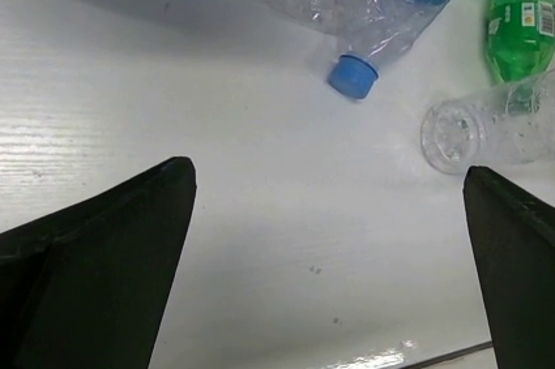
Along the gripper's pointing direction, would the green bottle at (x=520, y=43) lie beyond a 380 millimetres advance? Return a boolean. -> False
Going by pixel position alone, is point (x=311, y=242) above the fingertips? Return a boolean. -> False.
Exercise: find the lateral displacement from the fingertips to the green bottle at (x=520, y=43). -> 156 millimetres to the right.
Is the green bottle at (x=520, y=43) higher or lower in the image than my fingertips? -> Higher.
